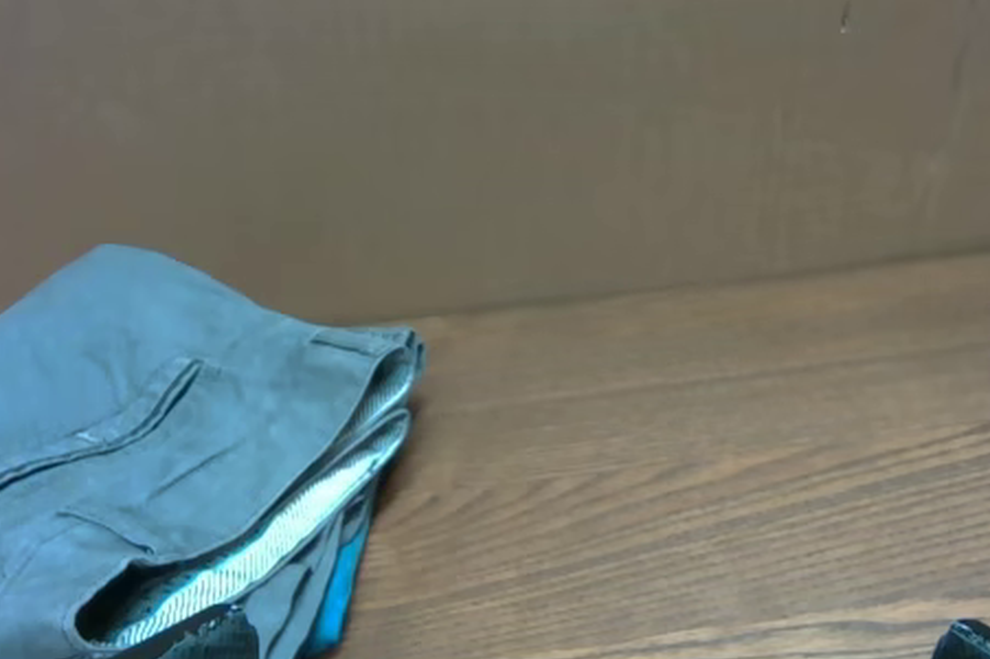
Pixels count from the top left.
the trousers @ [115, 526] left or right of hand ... Left
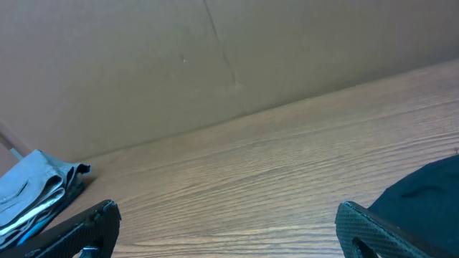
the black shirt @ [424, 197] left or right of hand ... Right
